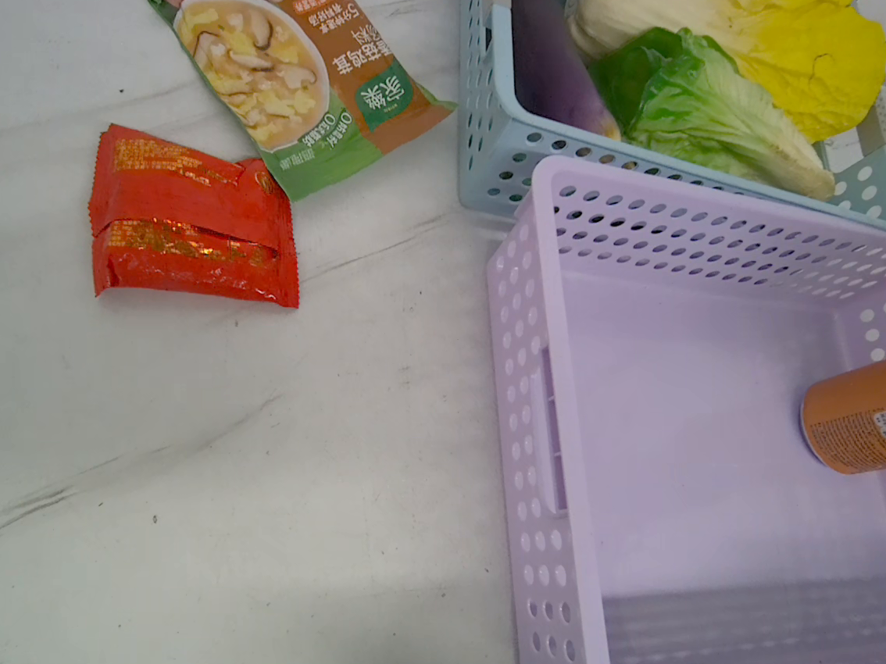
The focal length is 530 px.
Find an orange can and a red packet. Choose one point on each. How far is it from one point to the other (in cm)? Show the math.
Orange can: pixel (874, 415), depth: about 32.4 cm
Red packet: pixel (192, 219), depth: about 25.6 cm
Difference in the image plane: about 40.5 cm
Depth difference = 32.4 - 25.6 = 6.8 cm
Straight-line distance = sqrt(difference in the image plane^2 + depth difference^2) = sqrt(40.5^2 + 6.8^2) = 41.1 cm
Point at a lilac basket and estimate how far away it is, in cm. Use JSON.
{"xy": [885, 604], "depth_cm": 35.4}
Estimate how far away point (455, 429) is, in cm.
29.8
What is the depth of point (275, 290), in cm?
27.2
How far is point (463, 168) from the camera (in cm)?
33.2
